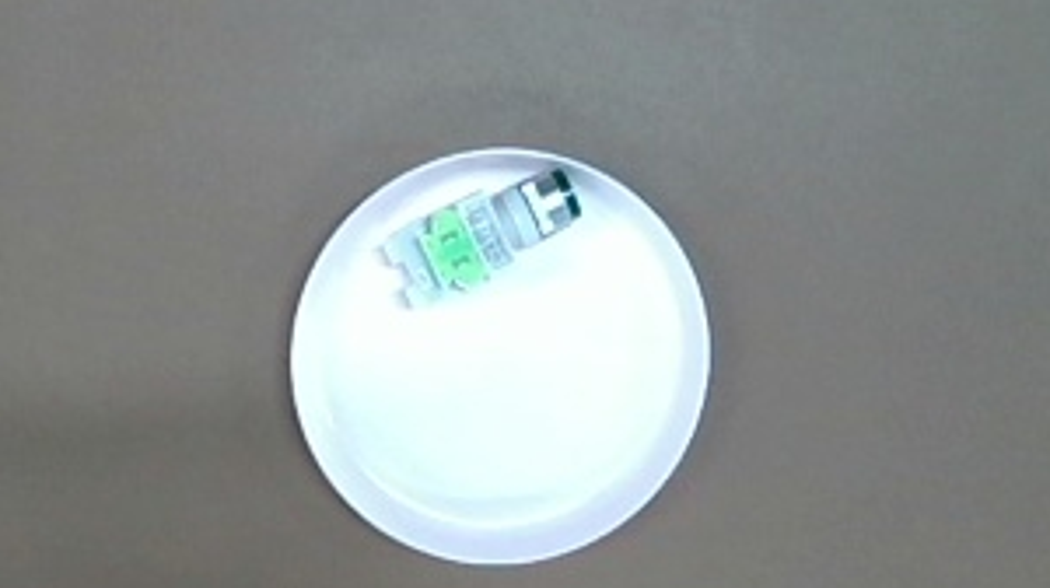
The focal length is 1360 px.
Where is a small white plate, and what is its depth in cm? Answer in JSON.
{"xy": [498, 421], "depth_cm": 61.7}
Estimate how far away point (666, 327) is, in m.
0.606
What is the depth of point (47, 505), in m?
0.628
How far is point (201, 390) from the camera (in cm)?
61.7
